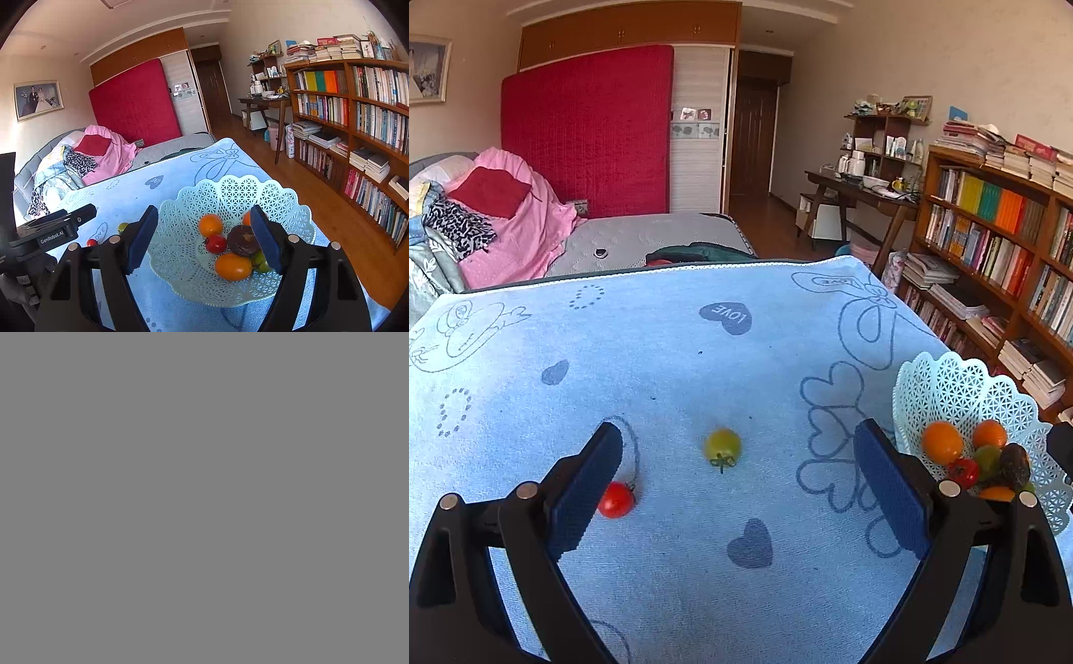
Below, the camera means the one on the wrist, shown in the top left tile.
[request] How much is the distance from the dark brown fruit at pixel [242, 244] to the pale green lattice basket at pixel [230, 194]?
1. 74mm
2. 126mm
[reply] 2. 126mm
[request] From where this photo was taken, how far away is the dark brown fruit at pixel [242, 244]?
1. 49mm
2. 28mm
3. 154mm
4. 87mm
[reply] 3. 154mm
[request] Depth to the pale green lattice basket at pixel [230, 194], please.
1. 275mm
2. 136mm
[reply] 1. 275mm
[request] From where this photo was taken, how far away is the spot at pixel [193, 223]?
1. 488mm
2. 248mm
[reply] 2. 248mm
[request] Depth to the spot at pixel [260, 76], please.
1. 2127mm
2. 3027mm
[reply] 1. 2127mm
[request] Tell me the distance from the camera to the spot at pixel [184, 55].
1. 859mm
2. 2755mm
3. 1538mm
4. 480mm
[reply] 2. 2755mm
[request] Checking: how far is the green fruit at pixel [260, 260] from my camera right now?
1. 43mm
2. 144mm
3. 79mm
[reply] 2. 144mm
